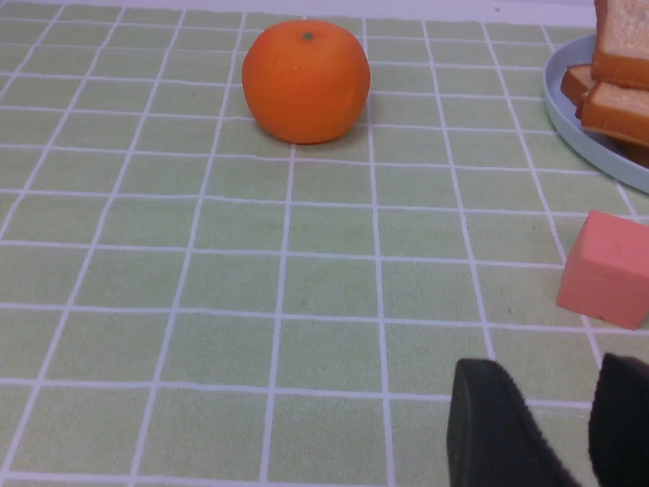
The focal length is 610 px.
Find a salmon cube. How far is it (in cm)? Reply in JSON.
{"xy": [614, 274], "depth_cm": 26.8}
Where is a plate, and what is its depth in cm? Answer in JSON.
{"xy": [590, 144], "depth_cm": 36.1}
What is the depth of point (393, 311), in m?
0.29
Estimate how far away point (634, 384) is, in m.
0.10
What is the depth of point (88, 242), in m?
0.31
